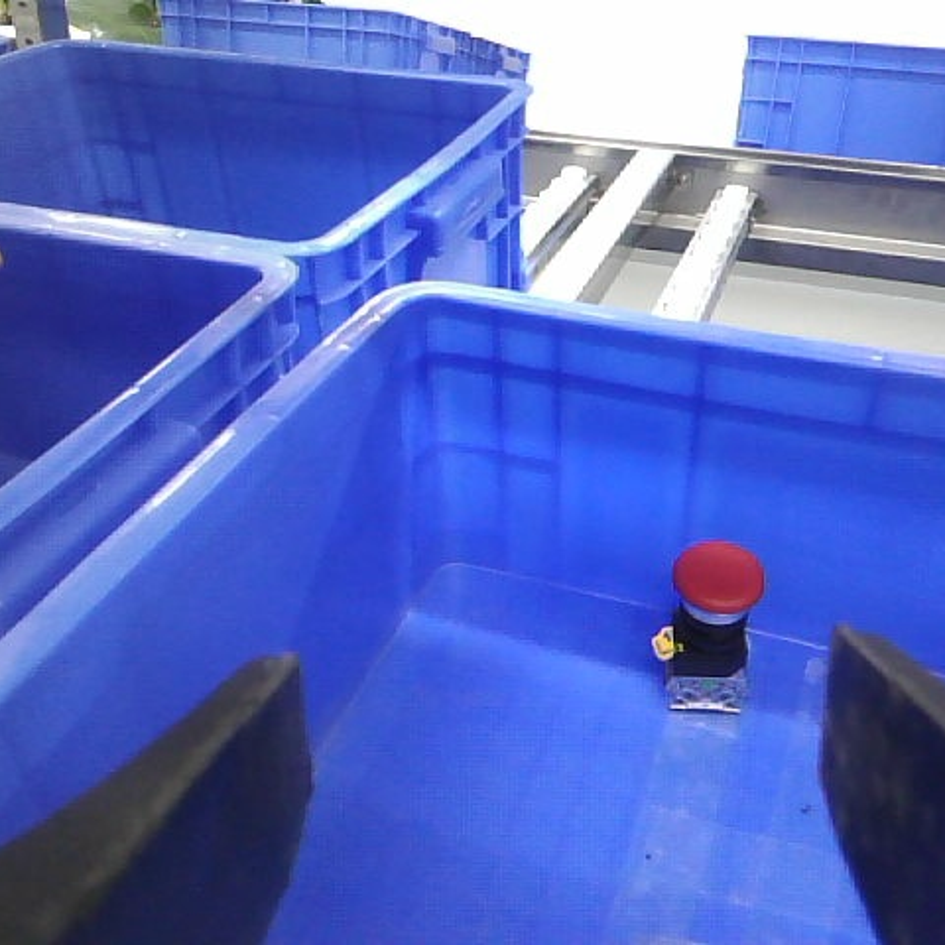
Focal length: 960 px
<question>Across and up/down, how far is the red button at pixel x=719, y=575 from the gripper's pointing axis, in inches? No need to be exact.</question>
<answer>3 inches to the right, 4 inches down.</answer>
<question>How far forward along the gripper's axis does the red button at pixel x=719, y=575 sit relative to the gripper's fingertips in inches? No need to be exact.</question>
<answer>10 inches.</answer>
